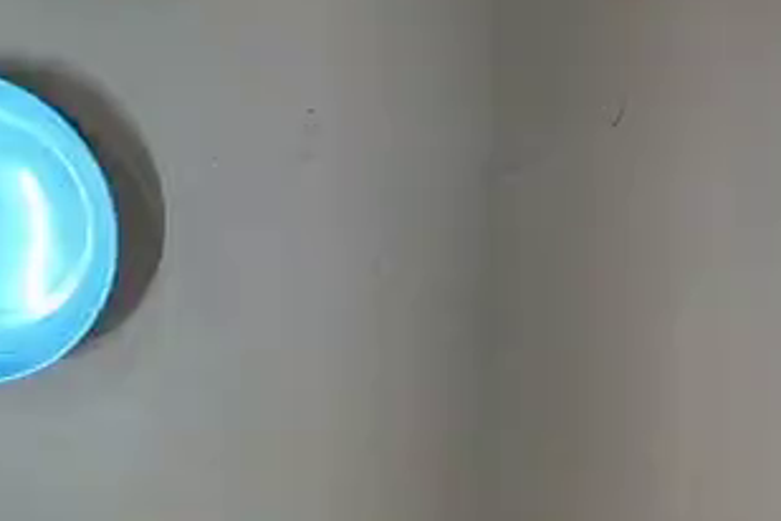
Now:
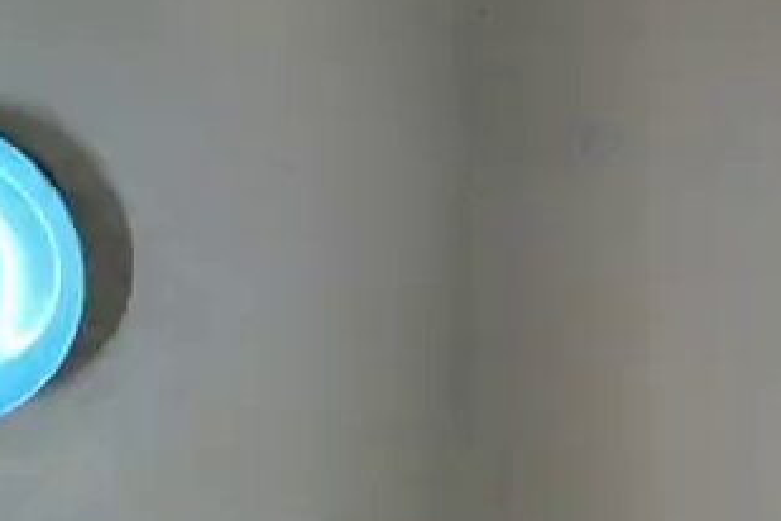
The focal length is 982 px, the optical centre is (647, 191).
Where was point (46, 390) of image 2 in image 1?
[75, 353]
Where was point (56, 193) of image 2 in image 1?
[90, 154]
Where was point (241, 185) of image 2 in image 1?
[273, 152]
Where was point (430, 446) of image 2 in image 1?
[455, 417]
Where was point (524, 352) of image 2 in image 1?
[551, 326]
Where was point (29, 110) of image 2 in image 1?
[64, 70]
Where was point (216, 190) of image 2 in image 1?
[248, 156]
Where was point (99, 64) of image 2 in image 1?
[135, 26]
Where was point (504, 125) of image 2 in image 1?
[537, 98]
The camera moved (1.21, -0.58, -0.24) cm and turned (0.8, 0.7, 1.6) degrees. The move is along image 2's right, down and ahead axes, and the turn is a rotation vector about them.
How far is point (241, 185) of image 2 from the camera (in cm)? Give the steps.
Same point in image 1: (273, 152)
Lens distortion: small
Corrected for the turn = (273, 152) rotated by (-0.8, -0.7, -1.6) degrees = (259, 176)
Parallax in x = 259 - 241 = 18 px
Pixels from centre = 259 - 647 = -388 px
Depth = (focal length * move right - pixels from centre * move ahead) / parallax = (982 * 1.21 - (-388) * (-0.24)) / 18 = (1188.22 - 93.12) / 18 = 1095.1 / 18 = 60.8 cm
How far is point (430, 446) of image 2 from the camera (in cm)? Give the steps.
Same point in image 1: (455, 417)
Lens distortion: small
Corrected for the turn = (455, 417) rotated by (-0.8, -0.7, -1.6) degrees = (448, 438)
Parallax in x = 448 - 430 = 18 px
Pixels from centre = 448 - 647 = -199 px
Depth = (focal length * move right - pixels from centre * move ahead) / parallax = (982 * 1.21 - (-199) * (-0.24)) / 18 = (1188.22 - 47.76) / 18 = 1140.46 / 18 = 63.4 cm
